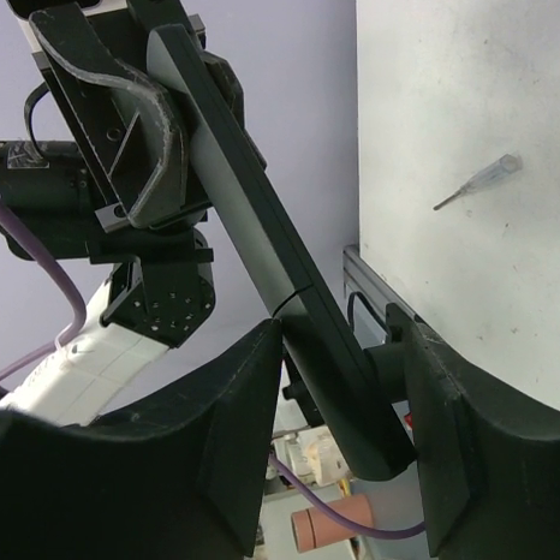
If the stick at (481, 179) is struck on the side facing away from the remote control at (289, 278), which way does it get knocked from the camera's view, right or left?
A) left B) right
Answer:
A
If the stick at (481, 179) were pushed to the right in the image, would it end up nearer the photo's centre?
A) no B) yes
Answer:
A
